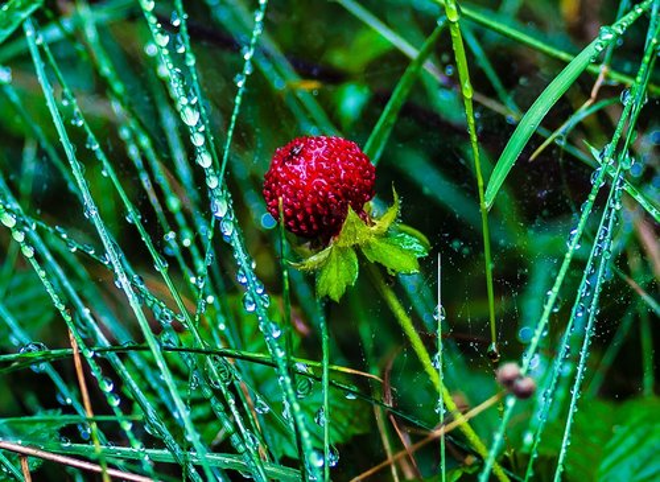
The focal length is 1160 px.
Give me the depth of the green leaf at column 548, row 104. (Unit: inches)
4.9
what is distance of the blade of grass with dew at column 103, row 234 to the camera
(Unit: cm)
12.1
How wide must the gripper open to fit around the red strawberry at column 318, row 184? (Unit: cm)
1.2
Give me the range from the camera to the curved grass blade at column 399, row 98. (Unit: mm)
150
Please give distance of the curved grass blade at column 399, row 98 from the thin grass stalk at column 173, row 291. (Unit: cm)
4.6
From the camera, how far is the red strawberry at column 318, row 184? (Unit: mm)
126
